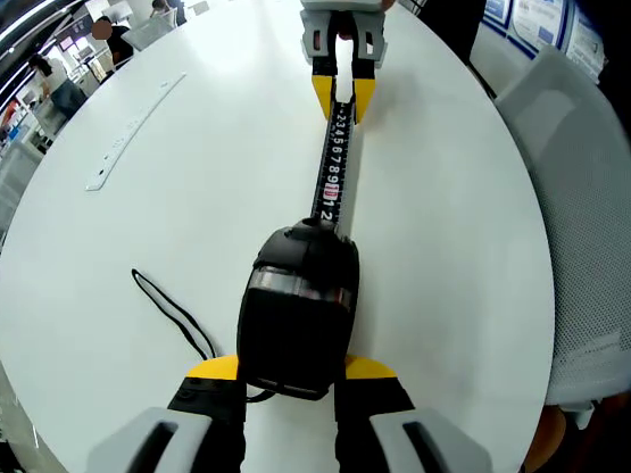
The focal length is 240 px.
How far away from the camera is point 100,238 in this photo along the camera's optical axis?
0.197m

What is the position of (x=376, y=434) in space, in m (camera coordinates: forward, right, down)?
(0.049, 0.019, 0.055)

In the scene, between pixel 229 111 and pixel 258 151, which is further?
pixel 229 111

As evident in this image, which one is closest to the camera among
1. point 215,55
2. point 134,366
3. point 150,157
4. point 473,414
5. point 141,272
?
point 473,414

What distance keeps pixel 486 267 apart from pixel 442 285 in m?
0.050

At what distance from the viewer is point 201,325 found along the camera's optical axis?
0.157 meters

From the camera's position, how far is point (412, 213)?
19.0cm

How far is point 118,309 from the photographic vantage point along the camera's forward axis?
0.162m

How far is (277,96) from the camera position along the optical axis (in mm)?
272

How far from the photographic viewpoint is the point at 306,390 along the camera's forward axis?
8.6 cm

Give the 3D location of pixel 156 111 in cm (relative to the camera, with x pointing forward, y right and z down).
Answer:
(29.6, -25.9, -21.2)

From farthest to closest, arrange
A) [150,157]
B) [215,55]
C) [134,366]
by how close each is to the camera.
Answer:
[215,55], [150,157], [134,366]

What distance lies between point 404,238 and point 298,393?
0.138m

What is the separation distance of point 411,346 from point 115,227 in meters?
0.308

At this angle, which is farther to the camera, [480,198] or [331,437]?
[480,198]

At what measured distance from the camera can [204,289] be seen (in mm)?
170

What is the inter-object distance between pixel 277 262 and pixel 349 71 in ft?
1.119

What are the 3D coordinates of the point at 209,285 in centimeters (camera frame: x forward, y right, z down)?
(17.1, -8.1, 3.8)

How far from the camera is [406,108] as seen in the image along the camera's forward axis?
9.95 inches

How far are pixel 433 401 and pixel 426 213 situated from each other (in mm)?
151

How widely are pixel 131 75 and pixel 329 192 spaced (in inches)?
31.32

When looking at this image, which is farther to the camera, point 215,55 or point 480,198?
point 215,55

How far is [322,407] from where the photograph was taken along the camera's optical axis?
13.2 cm
